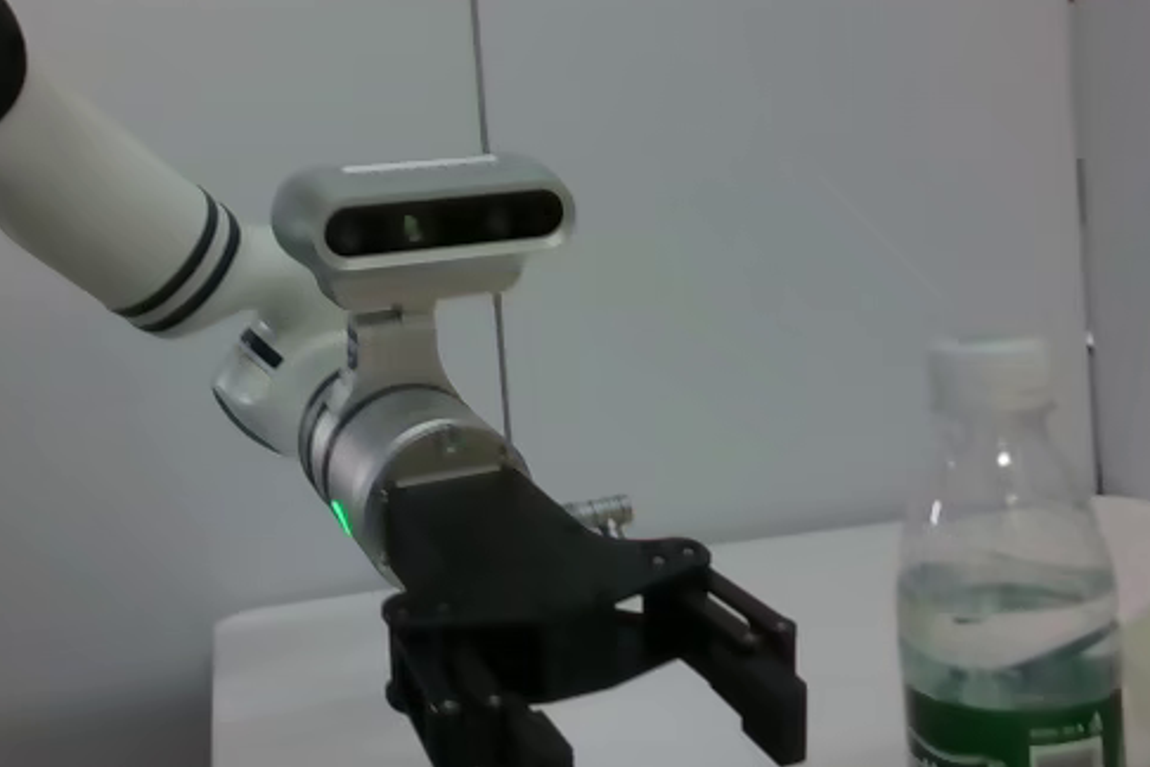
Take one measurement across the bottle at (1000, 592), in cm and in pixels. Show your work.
Physical size ≈ 5.8 cm
Endpoints: (898, 598), (1115, 587)
Size in pixels = sqrt((1115 - 898)^2 + (598 - 587)^2) = 217 px
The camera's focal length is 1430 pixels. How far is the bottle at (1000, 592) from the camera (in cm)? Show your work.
Distance = focal length * physical size / size in pixels = 1430 * 5.8 / 217 = 38.2 cm
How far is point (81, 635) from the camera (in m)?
0.830
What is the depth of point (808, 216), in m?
0.926
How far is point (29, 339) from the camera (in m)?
0.813
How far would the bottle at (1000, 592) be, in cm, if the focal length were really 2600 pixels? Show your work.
Distance = focal length * physical size / size in pixels = 2600 * 5.8 / 217 = 69.5 cm
